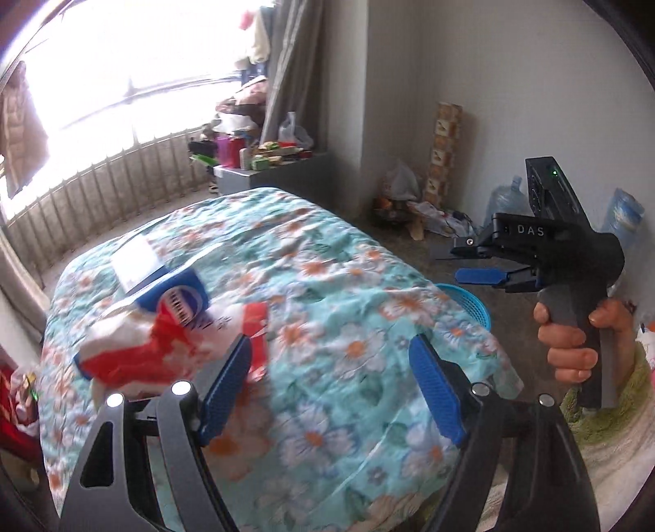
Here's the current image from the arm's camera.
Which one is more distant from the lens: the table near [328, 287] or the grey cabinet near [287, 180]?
I'd go with the grey cabinet.
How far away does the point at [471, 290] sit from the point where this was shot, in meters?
The camera is 1.053 meters from the point at [471, 290].
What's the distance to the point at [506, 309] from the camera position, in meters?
The depth is 0.951 meters.
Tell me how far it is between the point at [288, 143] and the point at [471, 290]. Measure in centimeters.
Looks like 123.2 centimeters.
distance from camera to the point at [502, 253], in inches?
Approximately 6.4 inches.
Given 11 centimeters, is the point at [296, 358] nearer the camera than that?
No
